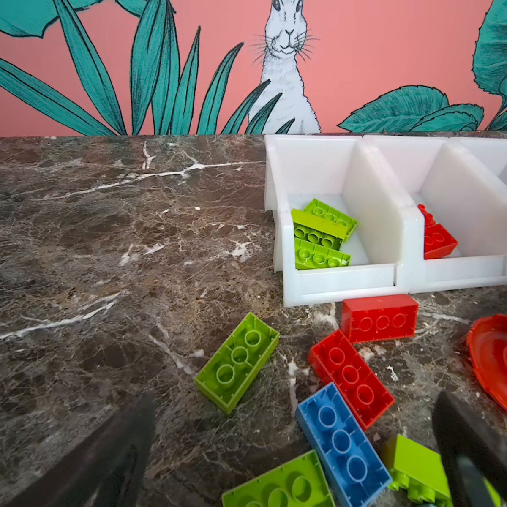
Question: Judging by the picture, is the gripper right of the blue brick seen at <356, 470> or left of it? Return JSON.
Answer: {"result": "left"}

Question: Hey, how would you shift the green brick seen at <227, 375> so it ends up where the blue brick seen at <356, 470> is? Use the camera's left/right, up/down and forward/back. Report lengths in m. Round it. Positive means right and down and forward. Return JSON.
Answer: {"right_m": 0.09, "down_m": 0.04, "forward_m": -0.03}

